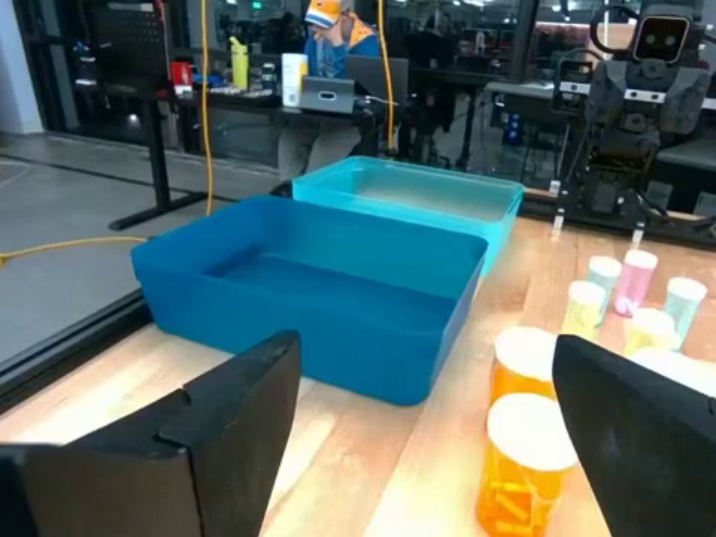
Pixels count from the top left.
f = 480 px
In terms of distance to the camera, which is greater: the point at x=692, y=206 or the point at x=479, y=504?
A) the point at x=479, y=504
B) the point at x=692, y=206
B
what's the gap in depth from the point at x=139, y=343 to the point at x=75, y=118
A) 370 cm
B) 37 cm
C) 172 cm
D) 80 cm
A
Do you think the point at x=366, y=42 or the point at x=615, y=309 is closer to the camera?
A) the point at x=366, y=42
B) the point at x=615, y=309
B
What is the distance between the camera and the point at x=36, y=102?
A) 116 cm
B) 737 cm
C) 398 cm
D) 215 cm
C
